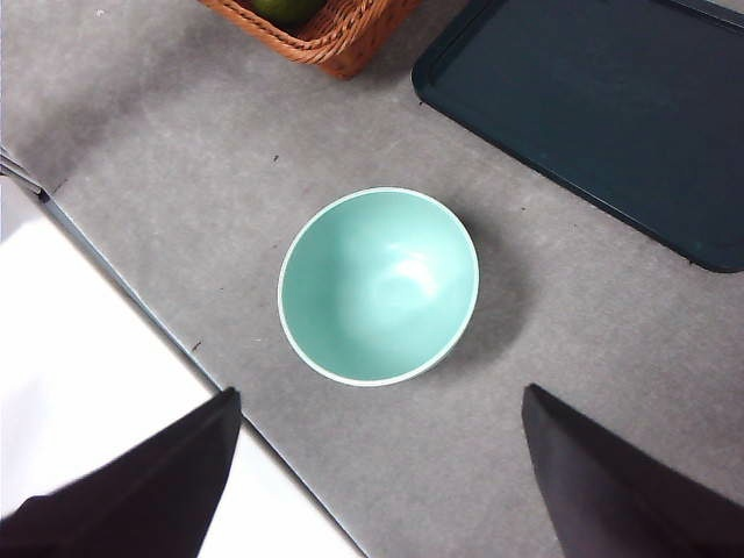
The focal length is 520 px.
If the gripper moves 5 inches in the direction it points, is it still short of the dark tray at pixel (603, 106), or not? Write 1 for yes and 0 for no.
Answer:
1
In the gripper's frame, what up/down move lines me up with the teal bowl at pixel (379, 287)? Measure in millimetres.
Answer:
Go 61 millimetres down.
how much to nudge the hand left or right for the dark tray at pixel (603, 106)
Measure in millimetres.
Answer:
150 millimetres right, roughly.
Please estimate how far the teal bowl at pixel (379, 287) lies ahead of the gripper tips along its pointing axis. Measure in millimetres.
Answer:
Around 220 millimetres to go.
